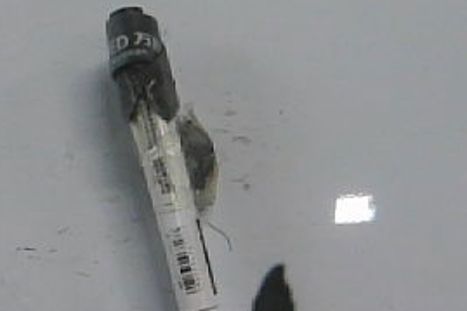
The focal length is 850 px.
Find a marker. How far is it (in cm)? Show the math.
Pixel: (138, 52)
Opposite edges: (132, 7), (218, 308)
Span in pixels = sqrt((218 - 132)^2 + (308 - 7)^2) = 313 px
Real span ≈ 11.1 cm
Distance from the camera = focal length * real span / span in pixels = 850 * 11.1 / 313 = 30.1 cm
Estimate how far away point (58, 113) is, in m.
0.330
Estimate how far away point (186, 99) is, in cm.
33.0
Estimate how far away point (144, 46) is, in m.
0.300
